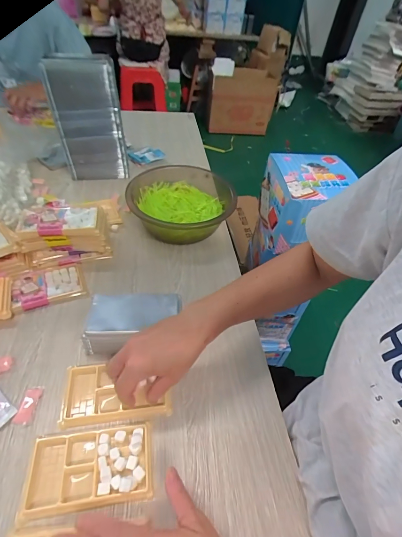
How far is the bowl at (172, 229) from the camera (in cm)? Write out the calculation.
Opposite edges: (125, 202), (237, 202)
Actual span ≈ 23.5 cm
Span in pixels = 237 - 125 = 112 px
Focal length ≈ 300 px
Depth = focal length × actual span / span in pixels = 300 × 23.5 / 112 = 62.9 cm
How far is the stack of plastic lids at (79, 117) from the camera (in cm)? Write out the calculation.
Opposite edges: (74, 55), (95, 180)
Actual span ≈ 28.6 cm
Span in pixels = √((95 - 74)² + (180 - 55)²) = 127 px
Depth = focal length × actual span / span in pixels = 300 × 28.6 / 127 = 67.6 cm
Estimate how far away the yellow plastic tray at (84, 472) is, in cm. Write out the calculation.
Opposite edges: (25, 484), (151, 465)
Actual span ≈ 14.3 cm
Span in pixels = √((151 - 25)² + (484 - 465)²) = 127 px
Depth = focal length × actual span / span in pixels = 300 × 14.3 / 127 = 33.8 cm
